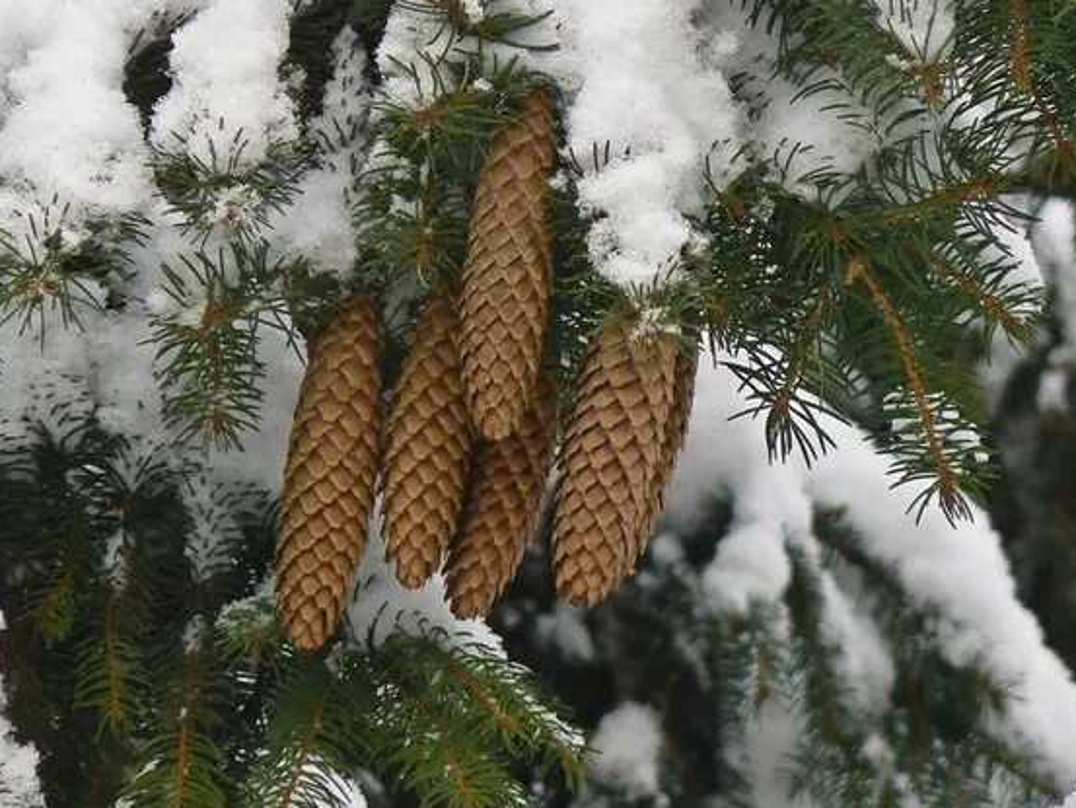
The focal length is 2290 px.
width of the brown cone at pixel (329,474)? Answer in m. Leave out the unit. 0.034
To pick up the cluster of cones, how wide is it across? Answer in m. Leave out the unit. 0.138
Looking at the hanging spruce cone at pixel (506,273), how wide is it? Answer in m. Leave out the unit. 0.030
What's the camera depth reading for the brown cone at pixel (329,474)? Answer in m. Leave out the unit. 0.844
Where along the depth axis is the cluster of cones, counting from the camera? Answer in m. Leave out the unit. 0.805
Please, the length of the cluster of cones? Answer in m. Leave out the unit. 0.212
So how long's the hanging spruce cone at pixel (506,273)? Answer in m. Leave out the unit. 0.121
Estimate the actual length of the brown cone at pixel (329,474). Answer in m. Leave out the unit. 0.131
